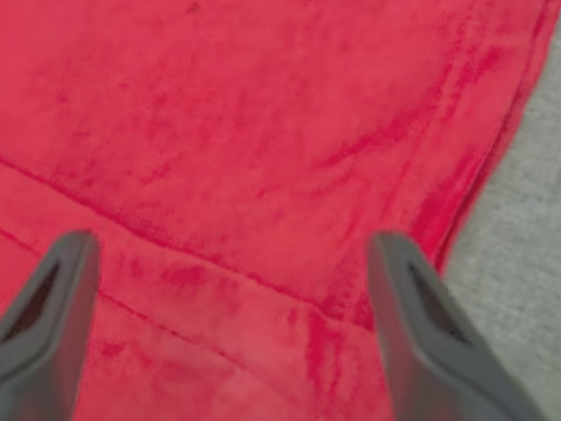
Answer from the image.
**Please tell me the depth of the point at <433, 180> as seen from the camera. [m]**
0.160

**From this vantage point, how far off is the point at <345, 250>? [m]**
0.155

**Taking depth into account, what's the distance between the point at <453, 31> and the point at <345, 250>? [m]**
0.065

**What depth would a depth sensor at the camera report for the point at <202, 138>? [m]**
0.164

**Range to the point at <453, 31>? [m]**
0.176

